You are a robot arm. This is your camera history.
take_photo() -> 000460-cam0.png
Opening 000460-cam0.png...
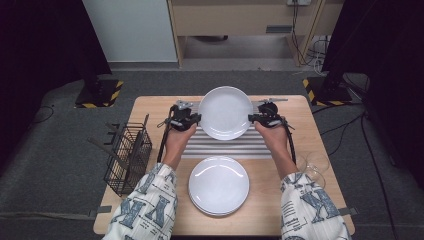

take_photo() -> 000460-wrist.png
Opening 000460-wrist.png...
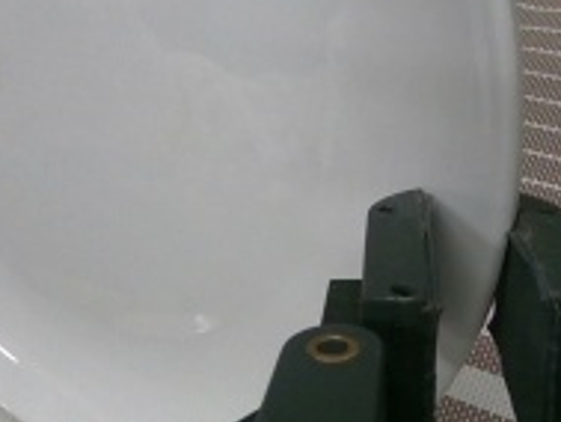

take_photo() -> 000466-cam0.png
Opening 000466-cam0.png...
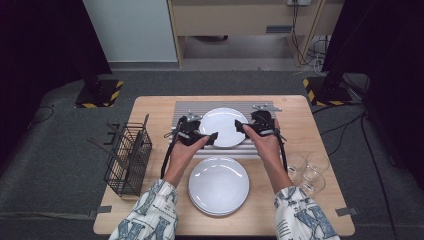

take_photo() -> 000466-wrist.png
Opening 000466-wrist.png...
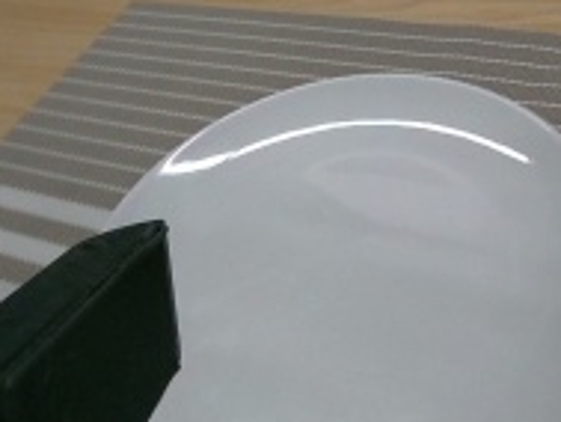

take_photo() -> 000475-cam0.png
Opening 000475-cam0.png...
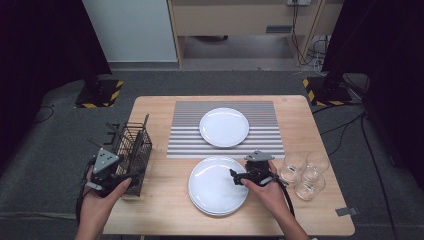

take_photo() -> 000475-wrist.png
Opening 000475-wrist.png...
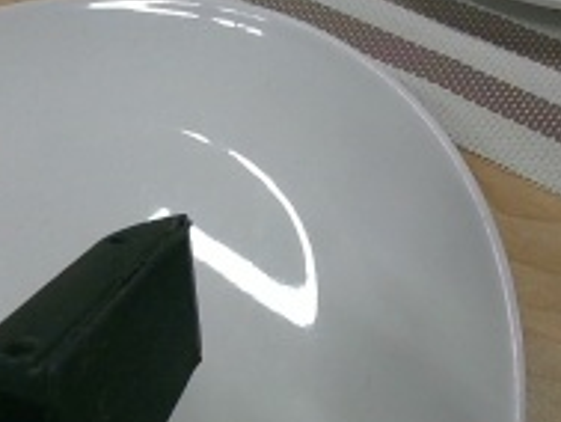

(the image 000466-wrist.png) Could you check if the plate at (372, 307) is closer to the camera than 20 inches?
Yes
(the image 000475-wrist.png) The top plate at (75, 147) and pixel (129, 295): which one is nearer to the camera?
Pixel (129, 295)
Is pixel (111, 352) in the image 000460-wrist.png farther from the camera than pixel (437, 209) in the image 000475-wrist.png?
Yes
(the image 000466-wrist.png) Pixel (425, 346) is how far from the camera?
8.5 inches
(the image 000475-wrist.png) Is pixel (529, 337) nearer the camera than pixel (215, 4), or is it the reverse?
Pixel (529, 337)
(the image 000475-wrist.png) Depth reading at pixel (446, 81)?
6.9 inches
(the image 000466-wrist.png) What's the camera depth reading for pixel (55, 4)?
18.0 inches
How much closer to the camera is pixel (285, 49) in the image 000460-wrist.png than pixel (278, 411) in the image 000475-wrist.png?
0.9 inches
